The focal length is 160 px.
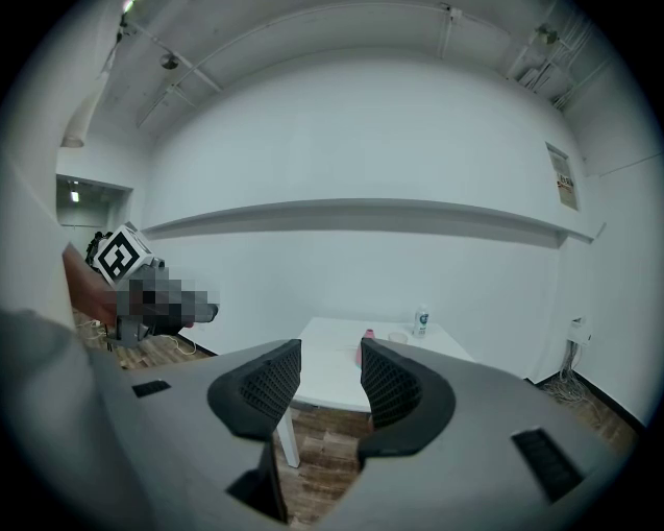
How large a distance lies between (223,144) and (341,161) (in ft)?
3.606

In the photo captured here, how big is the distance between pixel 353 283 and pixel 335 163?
74.9cm

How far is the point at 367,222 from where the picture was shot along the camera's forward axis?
38.39 inches

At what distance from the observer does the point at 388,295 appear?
974mm

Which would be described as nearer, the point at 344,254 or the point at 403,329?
the point at 403,329

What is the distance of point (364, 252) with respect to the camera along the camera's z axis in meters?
0.990

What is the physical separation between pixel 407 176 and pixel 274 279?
1097mm

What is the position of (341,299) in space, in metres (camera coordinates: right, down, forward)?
(0.062, 0.229, 1.036)

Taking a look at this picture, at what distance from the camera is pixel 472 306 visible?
86.0cm

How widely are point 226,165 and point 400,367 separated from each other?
1.534 m

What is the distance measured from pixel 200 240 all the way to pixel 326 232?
4.295 feet

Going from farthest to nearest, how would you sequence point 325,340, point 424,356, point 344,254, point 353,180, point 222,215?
point 222,215
point 344,254
point 353,180
point 325,340
point 424,356

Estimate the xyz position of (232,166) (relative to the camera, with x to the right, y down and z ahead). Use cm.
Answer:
(-76.5, -76.8, 98.0)

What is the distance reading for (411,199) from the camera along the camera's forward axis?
2.541ft

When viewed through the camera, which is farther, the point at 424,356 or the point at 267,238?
the point at 267,238

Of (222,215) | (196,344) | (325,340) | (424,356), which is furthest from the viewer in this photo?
(196,344)

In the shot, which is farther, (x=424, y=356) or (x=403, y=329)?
(x=403, y=329)

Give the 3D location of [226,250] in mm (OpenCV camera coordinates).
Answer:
(-918, -126, 1223)

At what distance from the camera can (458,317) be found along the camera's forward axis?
34.85 inches

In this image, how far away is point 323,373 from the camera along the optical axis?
1.638 feet

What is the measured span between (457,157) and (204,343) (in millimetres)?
2814

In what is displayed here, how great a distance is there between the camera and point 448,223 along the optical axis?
870 mm

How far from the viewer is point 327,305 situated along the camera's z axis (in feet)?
3.474
